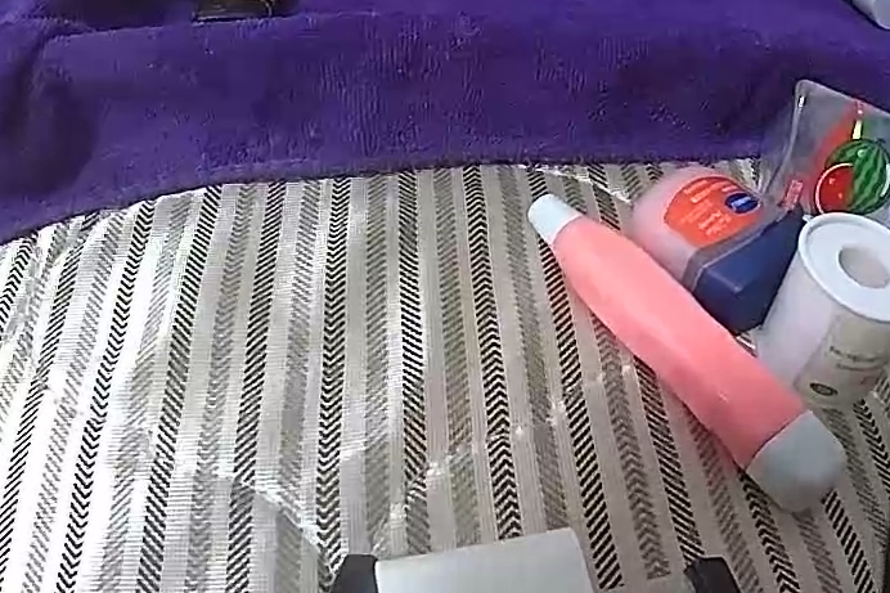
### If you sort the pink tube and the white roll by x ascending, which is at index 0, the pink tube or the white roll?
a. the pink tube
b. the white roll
a. the pink tube

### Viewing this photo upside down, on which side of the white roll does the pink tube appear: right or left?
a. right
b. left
a. right

